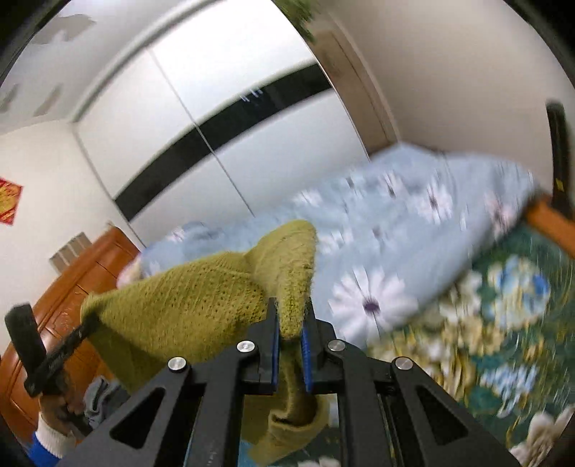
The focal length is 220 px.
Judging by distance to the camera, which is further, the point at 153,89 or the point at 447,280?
the point at 153,89

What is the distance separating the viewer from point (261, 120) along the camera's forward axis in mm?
1397

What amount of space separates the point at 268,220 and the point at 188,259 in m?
0.513

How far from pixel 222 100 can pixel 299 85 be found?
0.562m

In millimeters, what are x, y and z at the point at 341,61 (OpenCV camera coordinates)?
(704, -2407, 2039)

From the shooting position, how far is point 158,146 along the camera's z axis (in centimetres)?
138.4

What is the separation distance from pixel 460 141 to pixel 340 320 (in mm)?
2083

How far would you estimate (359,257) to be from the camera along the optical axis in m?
0.610

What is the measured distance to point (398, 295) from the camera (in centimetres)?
44.8

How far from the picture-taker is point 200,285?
143mm

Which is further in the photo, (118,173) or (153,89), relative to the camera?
(118,173)

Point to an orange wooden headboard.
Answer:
(76,283)

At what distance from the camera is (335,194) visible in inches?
42.61

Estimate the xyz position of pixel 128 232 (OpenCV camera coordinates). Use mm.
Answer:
(-1465, -132, 1657)

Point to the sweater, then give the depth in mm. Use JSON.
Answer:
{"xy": [186, 305], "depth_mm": 137}

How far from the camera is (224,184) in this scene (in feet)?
5.286

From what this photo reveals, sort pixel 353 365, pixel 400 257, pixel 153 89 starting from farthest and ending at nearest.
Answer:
pixel 153 89
pixel 400 257
pixel 353 365

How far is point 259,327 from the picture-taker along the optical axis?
0.097 m

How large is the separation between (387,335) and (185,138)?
5.605ft
